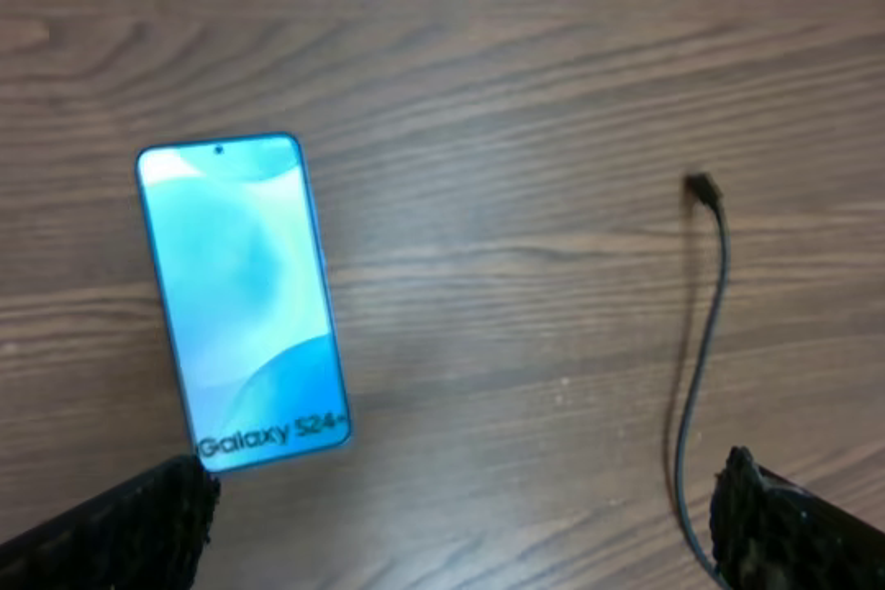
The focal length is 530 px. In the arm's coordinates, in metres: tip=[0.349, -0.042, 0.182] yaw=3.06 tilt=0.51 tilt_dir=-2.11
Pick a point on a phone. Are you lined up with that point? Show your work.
Phone: at (226, 194)
Spot straight below the gripper: (378, 357)
Gap right in the picture ≈ -0.075 m
Gap up in the picture ≈ 0.082 m
Picture right, in the arm's axes = (cos(yaw), sin(yaw)) = (cos(3.06), sin(3.06)) = (-0.997, 0.082)
Picture up, in the arm's axes = (-sin(yaw), cos(yaw)) = (-0.082, -0.997)
Move = gap right * picture right + gap up * picture up = -0.075 * (-0.997, 0.082) + 0.082 * (-0.082, -0.997) = (0.068, -0.088) m
New position = tip + move = (0.349, -0.042) + (0.068, -0.088) = (0.417, -0.130) m
Distance to move = sqrt(0.068^2 + (-0.088)^2) = 0.111 m
Lined up (within 0.02 m)? 0.111 >= 0.02, so no
